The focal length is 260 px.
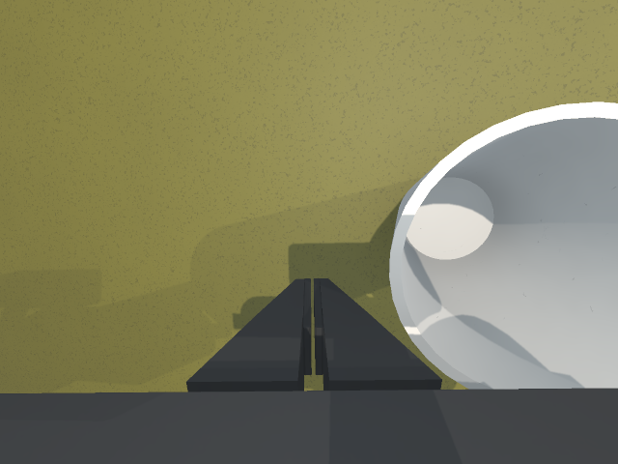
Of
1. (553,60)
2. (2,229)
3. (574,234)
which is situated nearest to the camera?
(574,234)

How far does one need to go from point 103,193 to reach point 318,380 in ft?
0.693

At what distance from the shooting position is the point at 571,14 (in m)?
0.124

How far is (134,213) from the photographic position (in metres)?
0.198

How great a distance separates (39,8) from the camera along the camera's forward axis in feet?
0.602

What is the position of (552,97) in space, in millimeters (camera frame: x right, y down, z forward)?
(121, -67, 131)

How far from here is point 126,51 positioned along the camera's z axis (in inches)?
6.91

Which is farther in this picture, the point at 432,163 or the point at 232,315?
the point at 232,315

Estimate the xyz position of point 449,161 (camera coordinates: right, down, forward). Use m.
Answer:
(0.033, -0.017, 0.063)

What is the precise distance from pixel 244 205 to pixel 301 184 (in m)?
0.042

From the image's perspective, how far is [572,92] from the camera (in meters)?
0.129

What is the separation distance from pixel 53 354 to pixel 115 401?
30.9 centimetres

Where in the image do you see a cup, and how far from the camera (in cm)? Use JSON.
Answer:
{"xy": [517, 253], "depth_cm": 12.1}

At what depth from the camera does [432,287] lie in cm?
11.5

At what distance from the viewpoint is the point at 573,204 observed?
0.092 meters

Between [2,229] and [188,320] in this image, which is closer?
[188,320]

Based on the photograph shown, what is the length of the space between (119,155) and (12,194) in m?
0.117

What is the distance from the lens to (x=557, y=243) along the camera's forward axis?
0.102m
